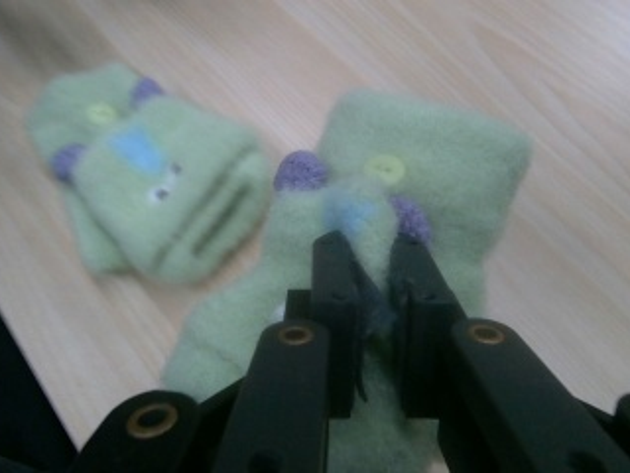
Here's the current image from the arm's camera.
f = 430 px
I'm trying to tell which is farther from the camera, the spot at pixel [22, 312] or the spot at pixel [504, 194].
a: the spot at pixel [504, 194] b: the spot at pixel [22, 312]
b

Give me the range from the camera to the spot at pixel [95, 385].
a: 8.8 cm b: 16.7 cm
b

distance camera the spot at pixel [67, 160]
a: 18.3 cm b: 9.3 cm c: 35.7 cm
a

